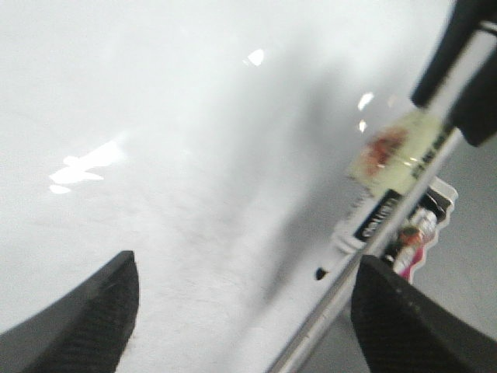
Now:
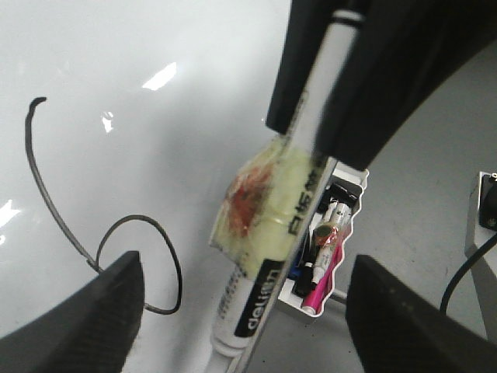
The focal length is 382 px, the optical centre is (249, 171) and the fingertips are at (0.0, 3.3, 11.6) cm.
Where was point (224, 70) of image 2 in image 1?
[371, 56]
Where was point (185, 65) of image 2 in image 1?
[339, 49]
